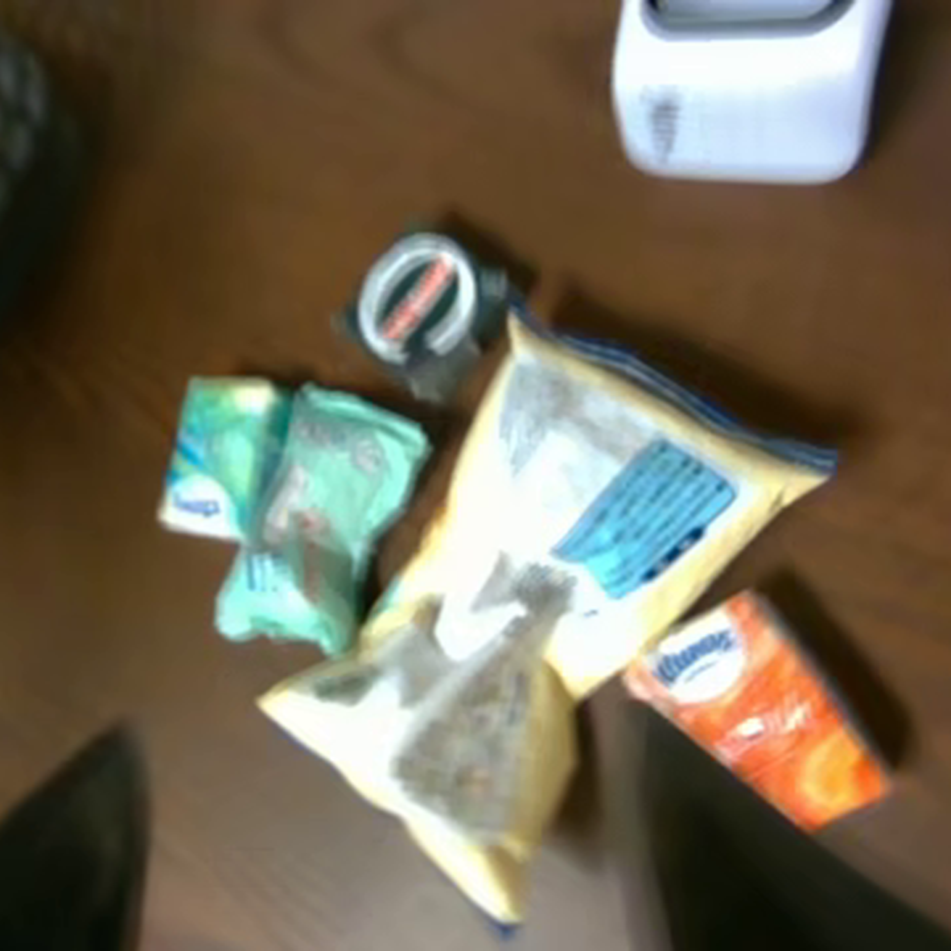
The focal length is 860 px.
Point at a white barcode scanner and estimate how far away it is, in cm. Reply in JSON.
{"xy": [748, 77], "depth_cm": 29.8}
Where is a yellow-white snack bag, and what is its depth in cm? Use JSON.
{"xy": [587, 582], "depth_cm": 30.6}
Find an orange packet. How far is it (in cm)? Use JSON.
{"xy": [764, 711], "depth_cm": 27.9}
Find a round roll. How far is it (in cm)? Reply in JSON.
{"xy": [413, 291], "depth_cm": 39.1}
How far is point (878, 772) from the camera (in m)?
0.264
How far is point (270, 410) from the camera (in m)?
0.409
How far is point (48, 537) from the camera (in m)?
0.498
